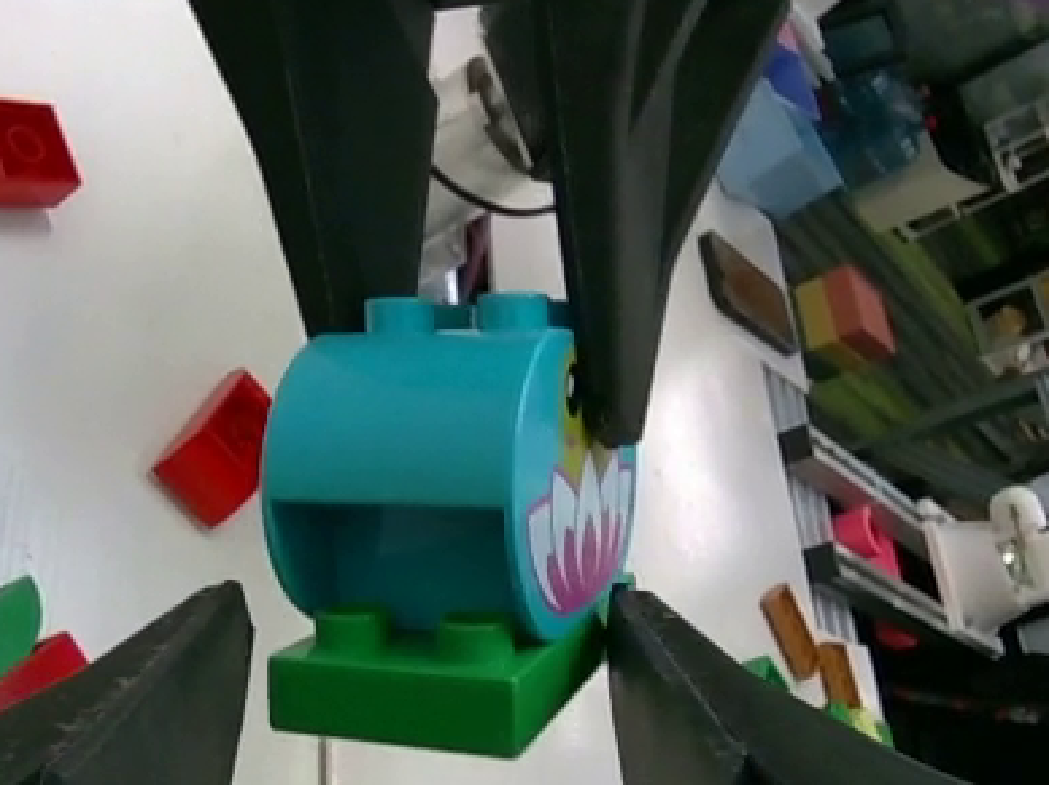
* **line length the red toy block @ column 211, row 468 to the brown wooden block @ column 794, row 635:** 50.4 cm.
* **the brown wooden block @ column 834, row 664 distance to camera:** 79.2 cm.
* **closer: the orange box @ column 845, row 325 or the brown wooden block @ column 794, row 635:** The brown wooden block.
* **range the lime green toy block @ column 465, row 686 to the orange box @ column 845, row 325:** 282.4 cm.
